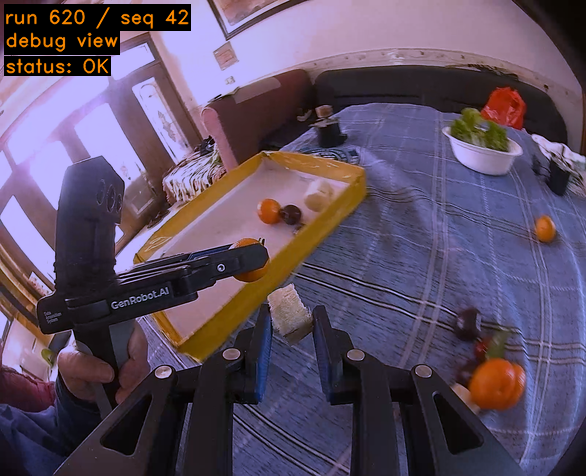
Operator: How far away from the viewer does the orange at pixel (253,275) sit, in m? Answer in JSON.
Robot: {"answer_m": 0.168}
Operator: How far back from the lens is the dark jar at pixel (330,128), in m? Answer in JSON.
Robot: {"answer_m": 0.427}
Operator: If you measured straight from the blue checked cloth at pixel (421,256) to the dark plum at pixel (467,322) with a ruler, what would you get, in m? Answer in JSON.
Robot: {"answer_m": 0.093}
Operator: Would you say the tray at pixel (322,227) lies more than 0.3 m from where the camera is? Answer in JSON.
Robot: {"answer": false}
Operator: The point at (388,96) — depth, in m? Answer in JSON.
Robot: {"answer_m": 1.117}
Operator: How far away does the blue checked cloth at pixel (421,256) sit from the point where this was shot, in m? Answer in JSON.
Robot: {"answer_m": 0.210}
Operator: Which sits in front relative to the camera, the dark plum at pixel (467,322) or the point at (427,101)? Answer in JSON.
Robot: {"answer": "dark plum at pixel (467,322)"}
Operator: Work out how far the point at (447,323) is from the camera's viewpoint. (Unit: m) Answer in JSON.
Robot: {"answer_m": 0.155}
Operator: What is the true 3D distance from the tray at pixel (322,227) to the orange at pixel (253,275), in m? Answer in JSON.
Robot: {"answer_m": 0.118}
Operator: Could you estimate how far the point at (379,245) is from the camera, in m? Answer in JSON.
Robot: {"answer_m": 0.240}
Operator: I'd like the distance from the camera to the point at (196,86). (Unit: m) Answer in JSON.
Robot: {"answer_m": 2.198}
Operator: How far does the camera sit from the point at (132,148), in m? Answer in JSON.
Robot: {"answer_m": 2.161}
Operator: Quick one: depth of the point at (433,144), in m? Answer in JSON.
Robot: {"answer_m": 0.347}
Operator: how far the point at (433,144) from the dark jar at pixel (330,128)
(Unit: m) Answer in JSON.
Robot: {"answer_m": 0.224}
